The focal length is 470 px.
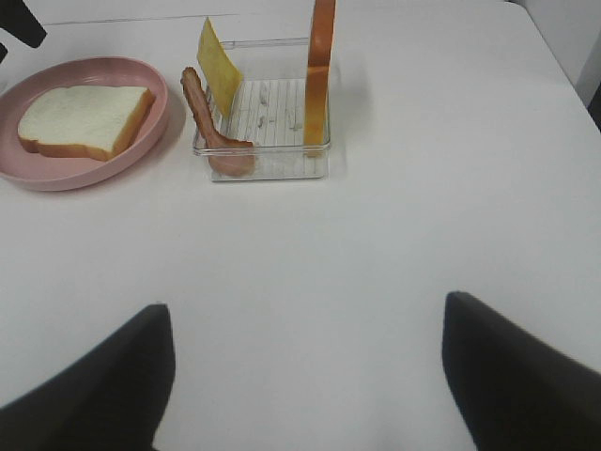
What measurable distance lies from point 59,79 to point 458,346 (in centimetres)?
61.1

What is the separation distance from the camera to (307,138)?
0.470 m

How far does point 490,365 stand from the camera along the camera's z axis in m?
0.095

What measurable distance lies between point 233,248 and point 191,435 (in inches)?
6.19

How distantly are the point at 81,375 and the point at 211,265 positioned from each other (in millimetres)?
337

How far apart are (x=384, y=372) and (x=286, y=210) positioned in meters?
0.175

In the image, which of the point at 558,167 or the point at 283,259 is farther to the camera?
the point at 558,167

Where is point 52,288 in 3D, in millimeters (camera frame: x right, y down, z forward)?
(-216, 70, 412)

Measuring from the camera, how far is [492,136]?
1.634 feet

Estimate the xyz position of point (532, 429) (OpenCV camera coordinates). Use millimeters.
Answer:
(39, 37, 80)

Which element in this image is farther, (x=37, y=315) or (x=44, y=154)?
(x=44, y=154)

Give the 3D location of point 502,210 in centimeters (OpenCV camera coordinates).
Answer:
(18.6, 0.2, 43.4)

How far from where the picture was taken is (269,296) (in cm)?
39.3

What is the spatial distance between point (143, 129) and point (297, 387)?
33.9cm

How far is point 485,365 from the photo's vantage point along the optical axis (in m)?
0.097

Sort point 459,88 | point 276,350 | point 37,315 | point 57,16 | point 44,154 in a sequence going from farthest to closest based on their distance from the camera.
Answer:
point 57,16, point 459,88, point 44,154, point 37,315, point 276,350

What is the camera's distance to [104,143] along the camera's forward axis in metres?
0.492

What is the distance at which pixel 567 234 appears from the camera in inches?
16.26

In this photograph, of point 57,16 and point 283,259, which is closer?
point 283,259

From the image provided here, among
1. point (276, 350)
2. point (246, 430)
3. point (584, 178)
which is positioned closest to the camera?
point (246, 430)

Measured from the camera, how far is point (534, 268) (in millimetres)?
394

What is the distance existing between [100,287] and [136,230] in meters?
0.063

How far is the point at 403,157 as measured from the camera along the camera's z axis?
48.8 centimetres
